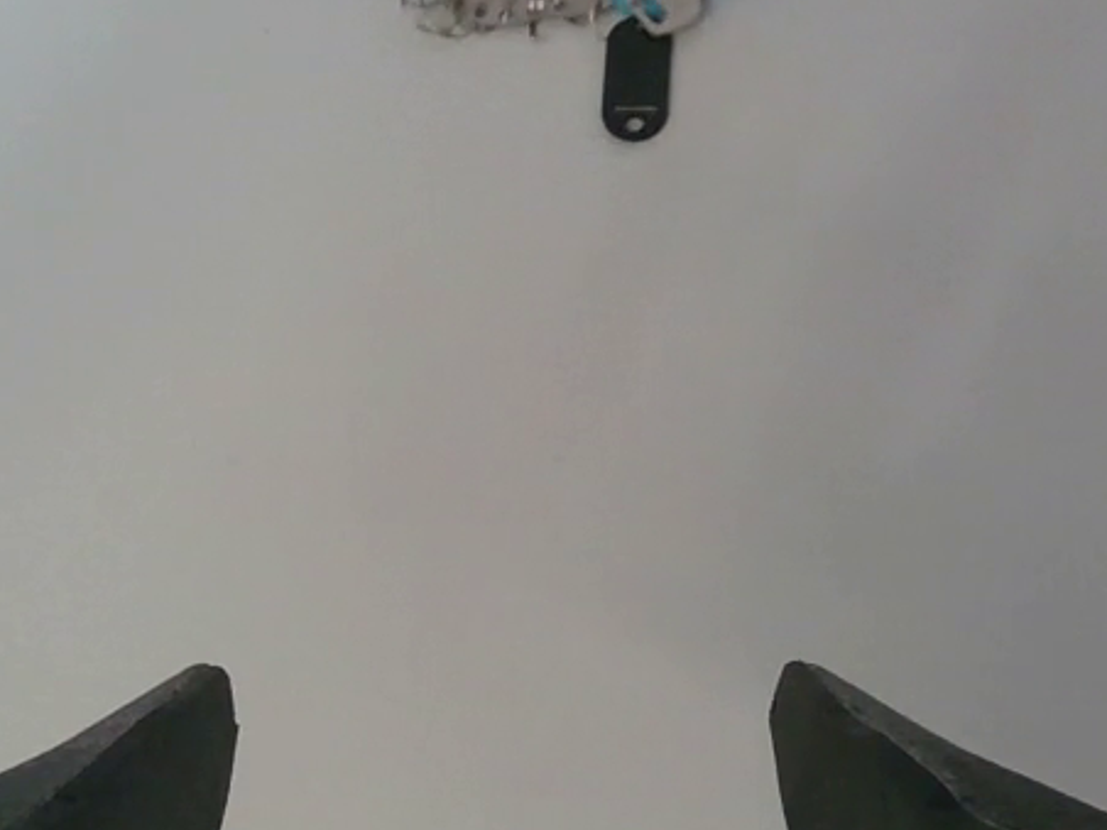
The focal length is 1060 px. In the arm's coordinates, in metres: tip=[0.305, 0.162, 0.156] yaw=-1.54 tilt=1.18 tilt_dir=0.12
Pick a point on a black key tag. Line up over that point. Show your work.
Black key tag: at (637, 55)
Spot straight below the gripper: (616, 774)
Offset right in the picture ≈ 0.014 m
Offset up in the picture ≈ 0.236 m
Picture right, in the arm's axes = (cos(yaw), sin(yaw)) = (cos(-1.54), sin(-1.54)) = (0.031, -1.000)
Picture up, in the arm's axes = (-sin(yaw), cos(yaw)) = (1.000, 0.031)
Move = offset right * picture right + offset up * picture up = 0.014 * (0.031, -1.000) + 0.236 * (1.000, 0.031) = (0.236, -0.007) m
New position = tip + move = (0.305, 0.162) + (0.236, -0.007) = (0.541, 0.155) m
Distance to move = sqrt(0.236^2 + (-0.007)^2) = 0.236 m
Already lined up (within 0.02 m)? 0.236 >= 0.02, so no
